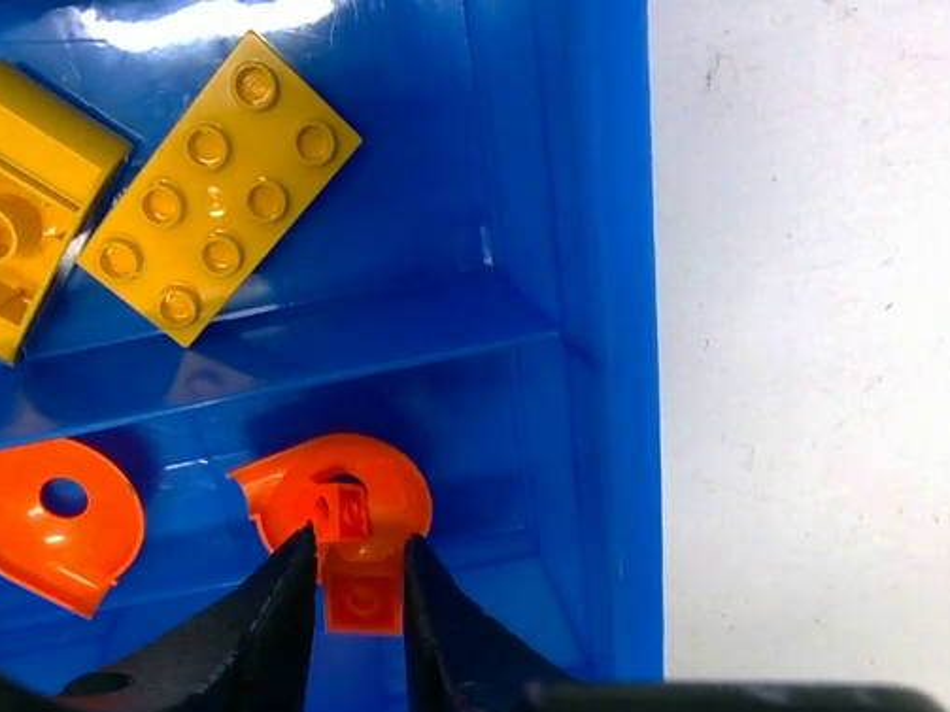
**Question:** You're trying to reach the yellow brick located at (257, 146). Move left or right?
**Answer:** left

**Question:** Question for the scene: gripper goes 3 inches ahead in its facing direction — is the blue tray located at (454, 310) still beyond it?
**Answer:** no

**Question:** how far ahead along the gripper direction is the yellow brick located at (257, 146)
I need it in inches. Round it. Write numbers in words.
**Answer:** three inches

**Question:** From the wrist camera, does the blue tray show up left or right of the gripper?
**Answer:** right

